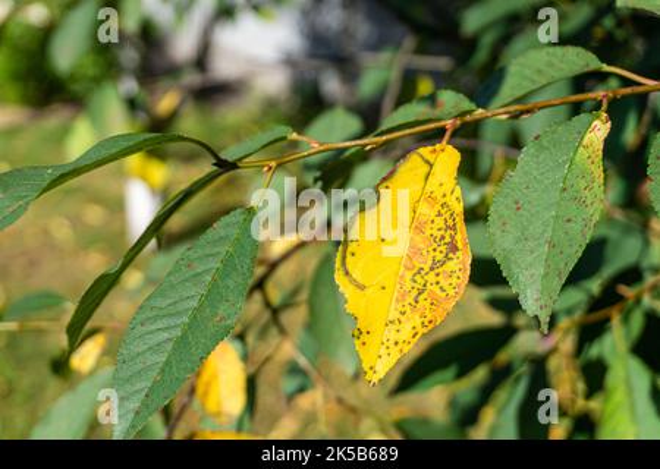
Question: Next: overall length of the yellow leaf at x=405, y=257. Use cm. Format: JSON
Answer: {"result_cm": 7.7}

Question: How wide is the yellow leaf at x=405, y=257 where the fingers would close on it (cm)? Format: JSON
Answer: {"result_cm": 4.1}

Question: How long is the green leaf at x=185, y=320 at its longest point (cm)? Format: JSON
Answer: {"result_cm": 8.4}

